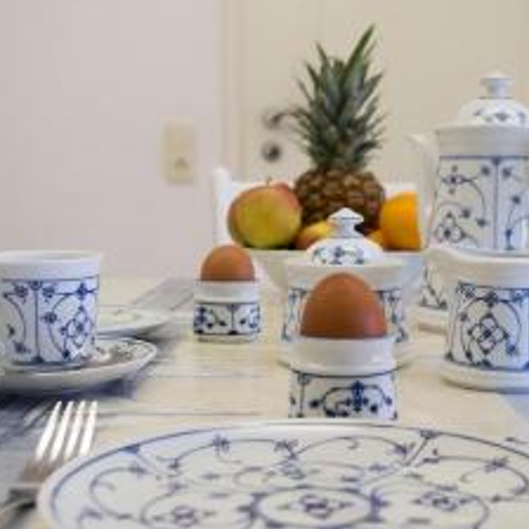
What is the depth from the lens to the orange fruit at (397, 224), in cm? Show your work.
Edge pixels: (400, 191), (400, 251)
True span across the line of sight ≈ 6.7 cm
Span in the image = 251 - 191 = 60 px
Focal length ≈ 940 px
Distance = focal length * true span / span in the image = 940 * 6.7 / 60 = 105.0 cm
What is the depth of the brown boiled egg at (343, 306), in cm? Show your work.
Edge pixels: (299, 321), (387, 321)
True span across the line of sight ≈ 5.6 cm
Span in the image = 387 - 299 = 88 px
Distance = focal length * true span / span in the image = 940 * 5.6 / 88 = 59.8 cm
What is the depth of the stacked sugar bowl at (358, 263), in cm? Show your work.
Edge pixels: (337, 211), (402, 364)
True span across the line of sight ≈ 14.2 cm
Span in the image = sqrt((402 - 337)^2 + (364 - 211)^2) = 166 px
Distance = focal length * true span / span in the image = 940 * 14.2 / 166 = 80.4 cm
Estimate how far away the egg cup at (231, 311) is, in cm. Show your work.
Edge pixels: (193, 311), (260, 310)
True span across the line of sight ≈ 6.8 cm
Span in the image = sqrt((260 - 193)^2 + (311 - 310)^2) = 67 px
Distance = focal length * true span / span in the image = 940 * 6.8 / 67 = 95.4 cm
